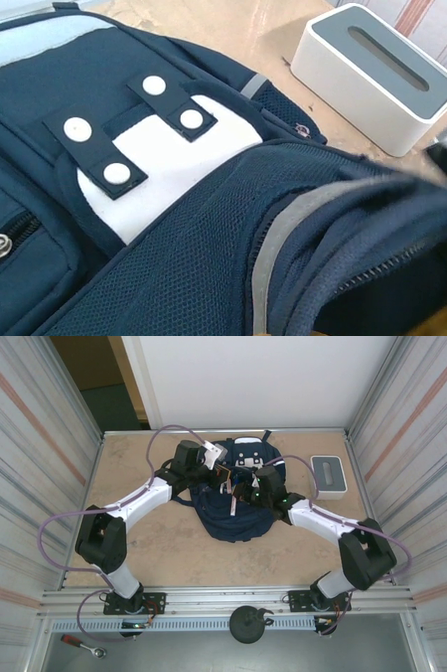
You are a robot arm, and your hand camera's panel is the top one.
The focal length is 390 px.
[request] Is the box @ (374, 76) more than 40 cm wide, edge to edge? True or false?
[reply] False
